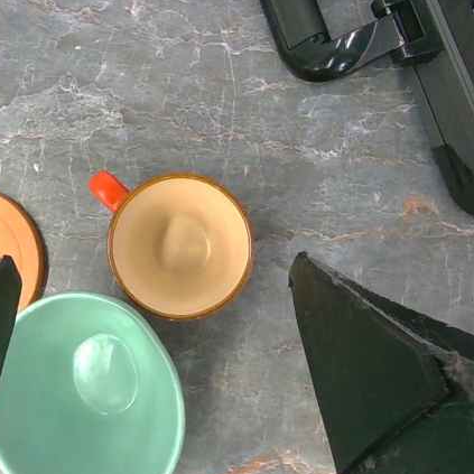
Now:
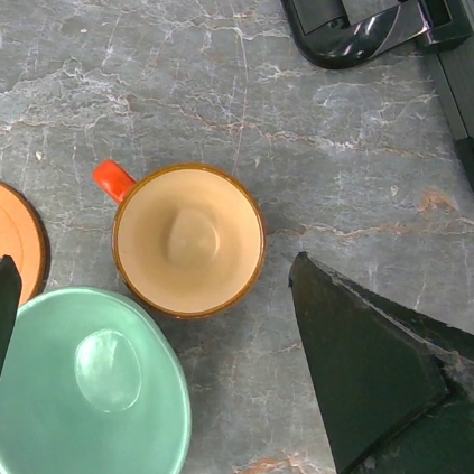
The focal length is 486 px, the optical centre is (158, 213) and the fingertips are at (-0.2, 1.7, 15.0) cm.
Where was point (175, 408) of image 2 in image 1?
[169, 409]
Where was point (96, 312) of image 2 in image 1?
[93, 316]
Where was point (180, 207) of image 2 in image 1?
[172, 215]
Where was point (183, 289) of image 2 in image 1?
[176, 293]
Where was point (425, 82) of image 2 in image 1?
[404, 93]
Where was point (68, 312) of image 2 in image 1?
[66, 317]
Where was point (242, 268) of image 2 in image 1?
[231, 272]
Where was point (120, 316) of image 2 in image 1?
[116, 320]
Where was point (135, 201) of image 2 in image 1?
[128, 209]
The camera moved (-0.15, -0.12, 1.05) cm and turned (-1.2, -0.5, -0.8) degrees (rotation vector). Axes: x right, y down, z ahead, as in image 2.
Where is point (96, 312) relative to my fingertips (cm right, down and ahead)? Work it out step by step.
Match in image 1: (93, 316)
Lens distortion: small
Corrected for the turn = (93, 316) rotated by (1.2, 0.5, 0.8) degrees = (96, 304)
Parallax in y = 304 − 312 = -8 px, too small to triangulate
Estimated depth ≈ 22.6 cm
Right of the camera = (x − centre x) × depth / focal length = (96 − 158) × 22.6 / 486 = -2.9 cm
Down from the camera = (y − centre y) × depth / focal length = (312 − 213) × 22.6 / 486 = 4.6 cm
From the fingertips = (right, down, depth) − fingertips = (-2.9, 4.6, 22.6) − (-0.2, 1.7, 15.0) = (-2.7, 2.9, 7.6) cm
If I closed now, would that point be between the fingertips? no
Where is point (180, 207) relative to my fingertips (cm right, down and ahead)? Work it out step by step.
Match in image 1: (172, 215)
Lens distortion: small
Corrected for the turn = (172, 215) rotated by (1.2, 0.5, 0.8) degrees = (176, 205)
Parallax in x = 176 − 180 = -4 px, too small to triangulate
Estimated depth ≈ 20.5 cm
Right of the camera = (x − centre x) × depth / focal length = (180 − 158) × 20.5 / 486 = 0.9 cm
Down from the camera = (y − centre y) × depth / focal length = (207 − 213) × 20.5 / 486 = -0.3 cm
From the fingertips = (right, down, depth) − fingertips = (0.9, -0.3, 20.5) − (-0.2, 1.7, 15.0) = (1.1, -2.0, 5.5) cm
If I closed now, would that point be between the fingertips? no
